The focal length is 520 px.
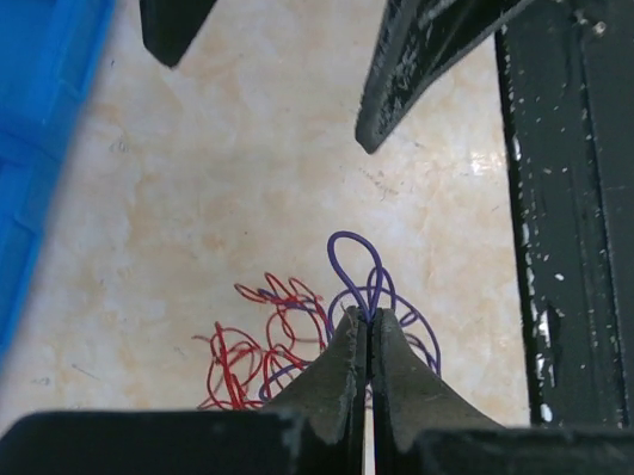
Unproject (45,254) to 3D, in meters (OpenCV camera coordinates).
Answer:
(-0.169, 0.011, 0.342)

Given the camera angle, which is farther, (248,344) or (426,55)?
(248,344)

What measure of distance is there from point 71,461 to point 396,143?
34.9 cm

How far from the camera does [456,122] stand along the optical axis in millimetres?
371

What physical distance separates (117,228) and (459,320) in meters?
0.234

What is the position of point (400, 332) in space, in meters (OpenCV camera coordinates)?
(0.020, 0.023, 0.122)

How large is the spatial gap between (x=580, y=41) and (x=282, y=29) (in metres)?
0.227

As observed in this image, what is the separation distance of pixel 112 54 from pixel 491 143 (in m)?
0.270

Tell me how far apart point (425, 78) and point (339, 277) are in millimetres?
211

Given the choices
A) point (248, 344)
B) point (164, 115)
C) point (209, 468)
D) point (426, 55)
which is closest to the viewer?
point (209, 468)

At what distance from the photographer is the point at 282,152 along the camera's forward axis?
361 mm

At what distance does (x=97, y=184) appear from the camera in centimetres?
35.1

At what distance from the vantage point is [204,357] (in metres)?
0.334

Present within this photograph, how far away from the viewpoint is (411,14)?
0.415 ft

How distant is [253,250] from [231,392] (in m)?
0.092

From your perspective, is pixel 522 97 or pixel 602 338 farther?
pixel 522 97

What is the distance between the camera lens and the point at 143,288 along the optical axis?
340 mm

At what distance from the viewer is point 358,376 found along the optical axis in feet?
0.313

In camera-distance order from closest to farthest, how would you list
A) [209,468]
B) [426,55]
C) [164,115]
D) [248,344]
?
[209,468], [426,55], [248,344], [164,115]

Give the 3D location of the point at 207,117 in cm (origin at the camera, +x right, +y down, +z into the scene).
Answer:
(-7.3, -8.1, 36.3)

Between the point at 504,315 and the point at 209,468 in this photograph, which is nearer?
the point at 209,468

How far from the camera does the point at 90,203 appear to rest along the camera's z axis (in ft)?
1.144

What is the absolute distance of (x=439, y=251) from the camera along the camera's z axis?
0.353 m
